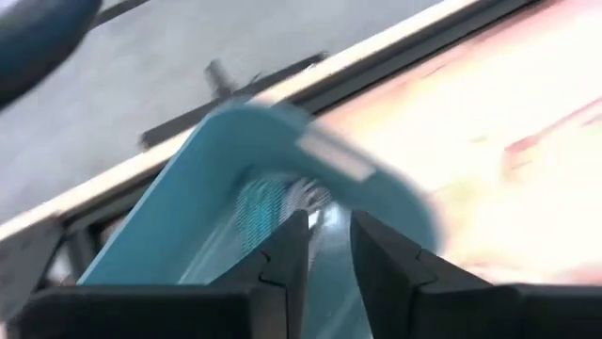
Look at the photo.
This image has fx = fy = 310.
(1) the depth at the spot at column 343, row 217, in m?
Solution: The spot at column 343, row 217 is at a depth of 0.225 metres.
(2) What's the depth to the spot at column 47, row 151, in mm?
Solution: Relative to the camera, the spot at column 47, row 151 sits at a depth of 1330 millimetres.
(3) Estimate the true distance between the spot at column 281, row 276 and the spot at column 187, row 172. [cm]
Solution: The estimated distance from the spot at column 187, row 172 to the spot at column 281, row 276 is 13.7 centimetres.
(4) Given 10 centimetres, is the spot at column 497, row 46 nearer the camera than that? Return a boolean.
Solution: false
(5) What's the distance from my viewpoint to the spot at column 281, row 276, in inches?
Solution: From where the picture was taken, the spot at column 281, row 276 is about 2.4 inches away.
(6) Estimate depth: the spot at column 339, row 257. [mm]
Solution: The spot at column 339, row 257 is at a depth of 220 millimetres.
